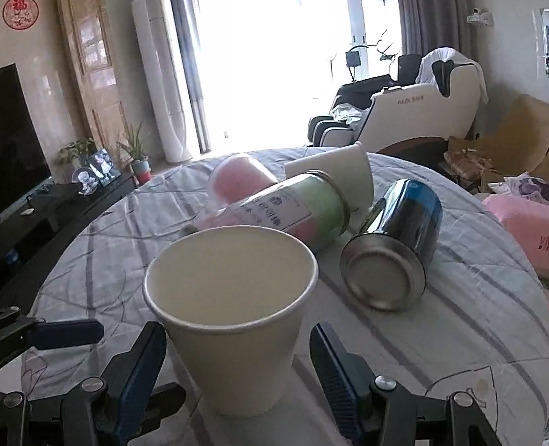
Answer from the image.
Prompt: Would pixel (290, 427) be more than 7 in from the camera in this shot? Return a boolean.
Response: false

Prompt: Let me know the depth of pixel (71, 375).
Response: 5.8 in

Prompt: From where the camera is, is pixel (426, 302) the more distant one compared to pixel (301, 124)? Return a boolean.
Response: false

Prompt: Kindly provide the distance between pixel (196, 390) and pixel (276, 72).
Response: 118.2 in

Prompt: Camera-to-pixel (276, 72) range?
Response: 104.9 in

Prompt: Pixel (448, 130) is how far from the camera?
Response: 61.3 in

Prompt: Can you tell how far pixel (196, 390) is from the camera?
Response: 5.8 in

